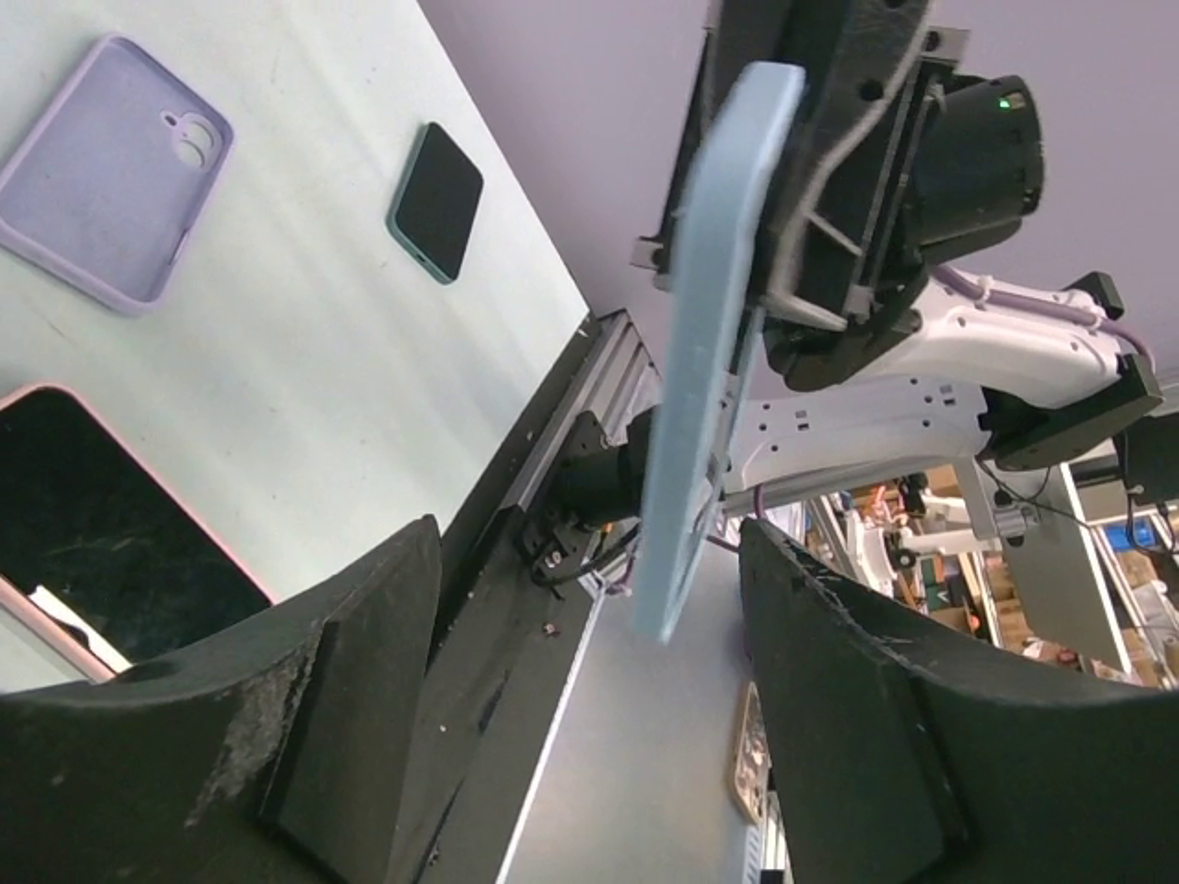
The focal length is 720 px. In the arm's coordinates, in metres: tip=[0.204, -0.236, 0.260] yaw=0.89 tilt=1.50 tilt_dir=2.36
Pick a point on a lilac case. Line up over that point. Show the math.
Lilac case: at (115, 170)
Spot straight below the gripper: (28, 697)
Offset right in the image ≈ -0.057 m (measured in the arm's xy plane; from this camera angle, the point appears right of the landing spot)
Offset up in the image ≈ 0.242 m
Image right, in the arm's axes = (cos(yaw), sin(yaw)) = (cos(0.89), sin(0.89)) = (0.629, 0.777)
Image up, in the arm's axes = (-sin(yaw), cos(yaw)) = (-0.777, 0.629)
Move = offset right · image right + offset up · image up = -0.057 · (0.629, 0.777) + 0.242 · (-0.777, 0.629) = (-0.224, 0.108) m
Goal = tip + move = (0.204, -0.236) + (-0.224, 0.108) = (-0.020, -0.128) m
Distance to move = √((-0.224)² + 0.108²) = 0.249 m
Lined up to begin with (within 0.02 m)? 0.249 ≥ 0.02, so no
